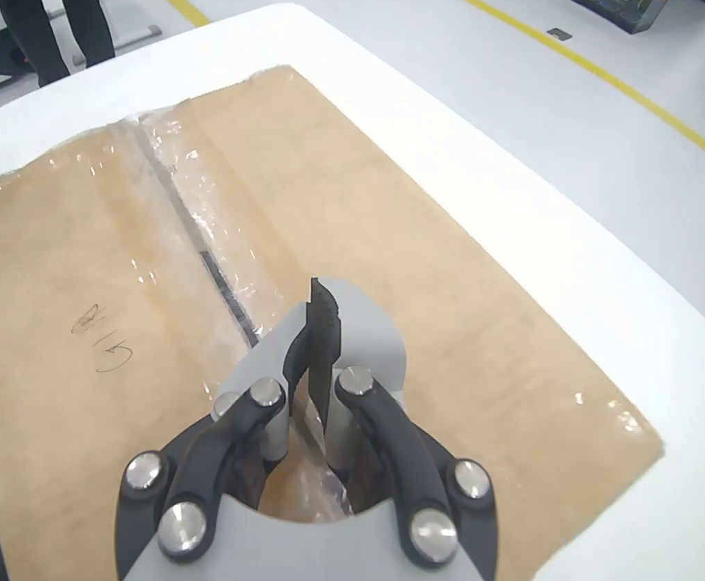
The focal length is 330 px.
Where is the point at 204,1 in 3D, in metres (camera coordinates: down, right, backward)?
(-1.677, -0.849, -1.800)

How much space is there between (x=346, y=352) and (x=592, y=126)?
6.213 ft

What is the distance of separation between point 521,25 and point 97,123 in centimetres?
227.9

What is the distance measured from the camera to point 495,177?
43.5cm

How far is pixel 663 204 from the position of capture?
1.318 m

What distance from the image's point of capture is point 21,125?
43.0 cm

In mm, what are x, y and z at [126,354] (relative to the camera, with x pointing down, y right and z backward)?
(28, -100, -134)

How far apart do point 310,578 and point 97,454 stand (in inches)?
4.50

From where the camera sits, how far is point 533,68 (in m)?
1.665

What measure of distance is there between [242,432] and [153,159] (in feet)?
0.619

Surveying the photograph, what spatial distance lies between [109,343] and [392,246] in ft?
0.462

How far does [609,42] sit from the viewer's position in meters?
1.868

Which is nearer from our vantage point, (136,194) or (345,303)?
(345,303)

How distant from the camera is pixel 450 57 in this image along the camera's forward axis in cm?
165.8

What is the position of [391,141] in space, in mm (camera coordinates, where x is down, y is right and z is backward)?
(-199, 49, -455)

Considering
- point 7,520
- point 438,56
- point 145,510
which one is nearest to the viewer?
point 145,510

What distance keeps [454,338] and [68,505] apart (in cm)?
16.8

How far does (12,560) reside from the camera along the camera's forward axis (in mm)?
95

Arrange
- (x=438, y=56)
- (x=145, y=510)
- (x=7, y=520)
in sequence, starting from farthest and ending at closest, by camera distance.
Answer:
(x=438, y=56) > (x=7, y=520) > (x=145, y=510)

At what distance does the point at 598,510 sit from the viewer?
12.1 centimetres

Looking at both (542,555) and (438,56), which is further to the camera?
(438,56)

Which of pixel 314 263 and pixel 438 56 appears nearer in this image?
pixel 314 263

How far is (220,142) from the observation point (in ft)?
0.658
